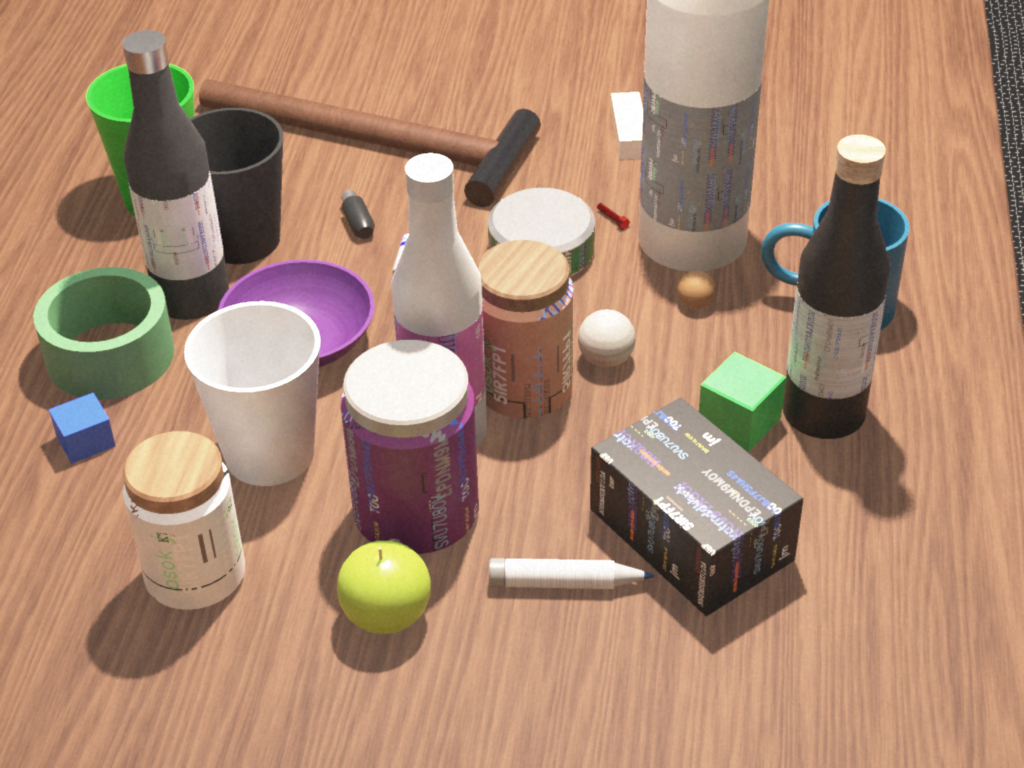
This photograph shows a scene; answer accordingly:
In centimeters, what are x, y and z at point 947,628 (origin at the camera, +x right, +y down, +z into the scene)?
(27.9, 15.7, 112.6)

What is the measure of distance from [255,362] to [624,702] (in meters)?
0.36

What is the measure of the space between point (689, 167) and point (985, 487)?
32.3cm

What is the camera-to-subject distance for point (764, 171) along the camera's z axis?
1.49 m

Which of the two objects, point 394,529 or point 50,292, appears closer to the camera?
point 394,529

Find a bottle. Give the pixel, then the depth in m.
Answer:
[440, 277], 1.143 m

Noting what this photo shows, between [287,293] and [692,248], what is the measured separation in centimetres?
31.8

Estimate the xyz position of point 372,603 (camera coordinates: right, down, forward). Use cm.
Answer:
(-8.7, 13.7, 109.6)

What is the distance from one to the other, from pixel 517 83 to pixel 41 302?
0.50 meters

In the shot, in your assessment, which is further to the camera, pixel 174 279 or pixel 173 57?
pixel 173 57

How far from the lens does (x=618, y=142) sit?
4.928 feet

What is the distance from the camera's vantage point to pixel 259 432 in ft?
3.88

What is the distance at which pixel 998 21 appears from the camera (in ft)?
10.82

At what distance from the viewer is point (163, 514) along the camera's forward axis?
108.6 cm

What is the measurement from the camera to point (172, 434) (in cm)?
111.5

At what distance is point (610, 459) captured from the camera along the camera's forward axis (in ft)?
3.79

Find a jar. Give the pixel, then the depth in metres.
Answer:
(183,520), 1.087 metres

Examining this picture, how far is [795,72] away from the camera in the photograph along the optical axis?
1.59m

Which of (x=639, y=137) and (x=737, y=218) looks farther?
(x=639, y=137)
